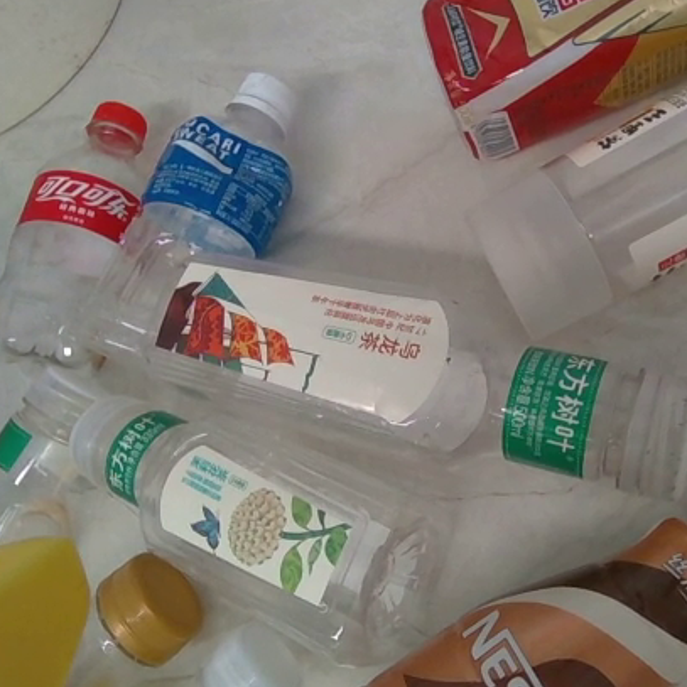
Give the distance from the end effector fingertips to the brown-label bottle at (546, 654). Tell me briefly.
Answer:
Approximately 107 millimeters.
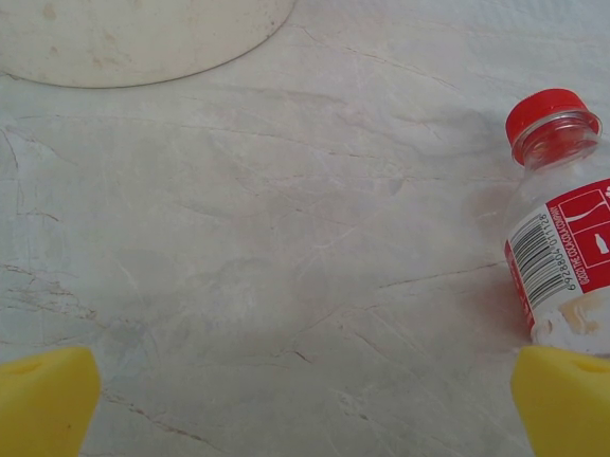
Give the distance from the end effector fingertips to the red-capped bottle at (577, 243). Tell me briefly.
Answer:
Approximately 85 millimeters.
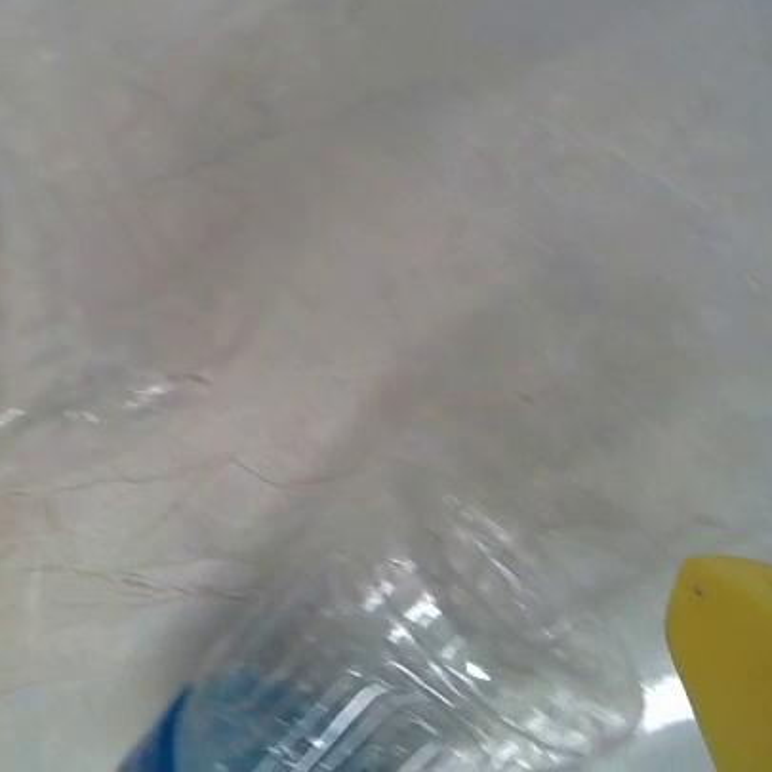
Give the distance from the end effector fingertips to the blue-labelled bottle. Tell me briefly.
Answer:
Approximately 106 millimeters.
